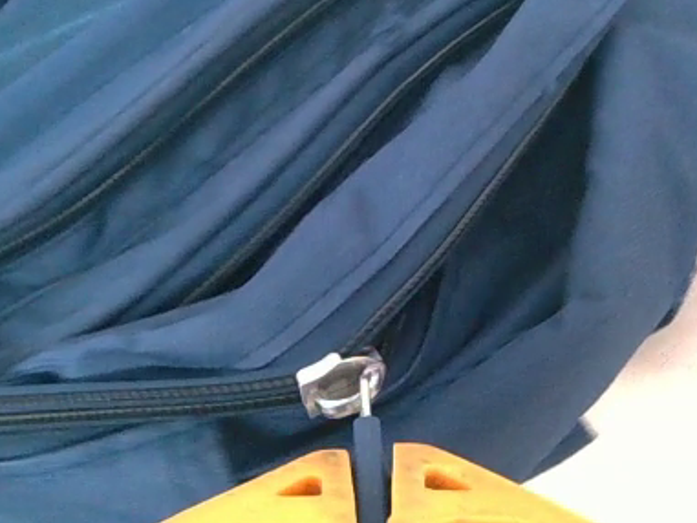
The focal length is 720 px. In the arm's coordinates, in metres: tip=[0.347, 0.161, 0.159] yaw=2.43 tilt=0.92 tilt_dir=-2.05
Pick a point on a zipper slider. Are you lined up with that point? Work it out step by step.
Zipper slider: pixel (337, 386)
Where the gripper would land if it went straight down: (518, 520)
Error right in the picture ≈ -0.012 m
Error up in the picture ≈ 0.016 m
Picture right, in the arm's axes = (cos(yaw), sin(yaw)) = (cos(2.43), sin(2.43)) = (-0.757, 0.653)
Picture up, in the arm's axes = (-sin(yaw), cos(yaw)) = (-0.653, -0.757)
Move = error right · picture right + error up · picture up = -0.012 · (-0.757, 0.653) + 0.016 · (-0.653, -0.757) = (-0.001, -0.020) m
Goal = tip + move = (0.347, 0.161) + (-0.001, -0.020) = (0.346, 0.141) m
Length of the move = √((-0.001)² + (-0.020)²) = 0.02002 m
Lined up (within 0.02 m)? 0.02002 ≥ 0.02, so no
